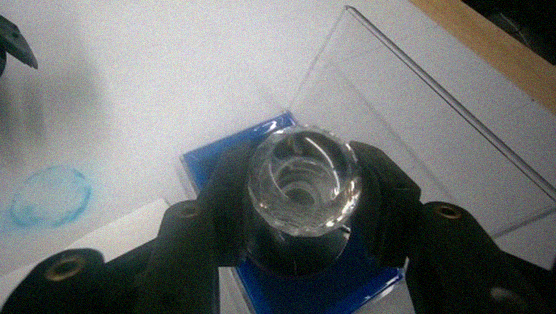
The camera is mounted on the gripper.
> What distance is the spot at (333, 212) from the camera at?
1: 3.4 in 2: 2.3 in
1: 3.4 in
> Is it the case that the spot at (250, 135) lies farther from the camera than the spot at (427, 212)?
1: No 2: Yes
2: Yes
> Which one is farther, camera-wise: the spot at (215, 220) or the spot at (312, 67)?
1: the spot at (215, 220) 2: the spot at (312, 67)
2: the spot at (312, 67)
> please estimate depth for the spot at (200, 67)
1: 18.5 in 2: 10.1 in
2: 10.1 in
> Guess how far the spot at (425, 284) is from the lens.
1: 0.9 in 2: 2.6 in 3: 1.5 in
2: 2.6 in
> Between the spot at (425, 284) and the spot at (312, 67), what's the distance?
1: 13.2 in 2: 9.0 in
2: 9.0 in
